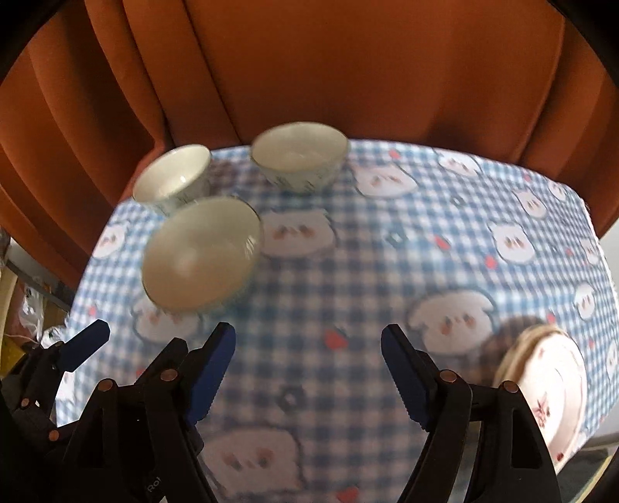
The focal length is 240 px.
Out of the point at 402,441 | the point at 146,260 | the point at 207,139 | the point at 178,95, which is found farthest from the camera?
the point at 207,139

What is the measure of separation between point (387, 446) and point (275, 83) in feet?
1.55

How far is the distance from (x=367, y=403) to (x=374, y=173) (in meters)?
0.30

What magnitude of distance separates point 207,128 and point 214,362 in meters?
0.40

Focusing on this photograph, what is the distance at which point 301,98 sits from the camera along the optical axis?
311mm

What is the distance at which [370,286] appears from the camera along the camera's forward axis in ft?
0.79

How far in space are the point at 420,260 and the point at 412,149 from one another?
232 mm

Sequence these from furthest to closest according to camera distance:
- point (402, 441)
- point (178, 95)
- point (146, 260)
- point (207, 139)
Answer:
point (207, 139) → point (178, 95) → point (146, 260) → point (402, 441)

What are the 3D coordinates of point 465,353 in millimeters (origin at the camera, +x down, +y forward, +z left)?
(91, 195, -163)

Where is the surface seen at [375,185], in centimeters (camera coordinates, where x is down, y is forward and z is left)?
(-11.4, 31.8, -9.6)

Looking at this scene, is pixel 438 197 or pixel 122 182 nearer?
pixel 438 197

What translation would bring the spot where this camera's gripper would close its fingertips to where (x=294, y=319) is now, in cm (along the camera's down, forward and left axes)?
(1.6, 10.0, 1.4)

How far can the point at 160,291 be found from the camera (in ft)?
0.60

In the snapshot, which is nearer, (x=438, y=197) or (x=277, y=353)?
(x=277, y=353)

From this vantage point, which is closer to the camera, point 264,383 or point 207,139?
point 264,383

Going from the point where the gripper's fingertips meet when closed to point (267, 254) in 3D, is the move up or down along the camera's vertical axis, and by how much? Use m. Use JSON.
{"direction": "up", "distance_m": 0.049}

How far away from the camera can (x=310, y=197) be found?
0.31 metres

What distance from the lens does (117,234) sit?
0.31 metres

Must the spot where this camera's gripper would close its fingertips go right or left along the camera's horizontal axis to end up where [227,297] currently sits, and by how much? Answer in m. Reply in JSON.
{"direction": "left", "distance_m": 0.061}

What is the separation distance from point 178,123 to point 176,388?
41.9cm

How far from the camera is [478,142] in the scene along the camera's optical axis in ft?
1.07

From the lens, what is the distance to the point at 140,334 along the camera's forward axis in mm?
224

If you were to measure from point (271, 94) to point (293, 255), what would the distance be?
264 millimetres

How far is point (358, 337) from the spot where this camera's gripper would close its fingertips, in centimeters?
10.4

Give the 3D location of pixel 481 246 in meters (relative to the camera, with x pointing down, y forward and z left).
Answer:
(-0.026, 0.258, -0.234)

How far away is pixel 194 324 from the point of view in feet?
0.76

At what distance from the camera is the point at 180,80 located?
0.782ft
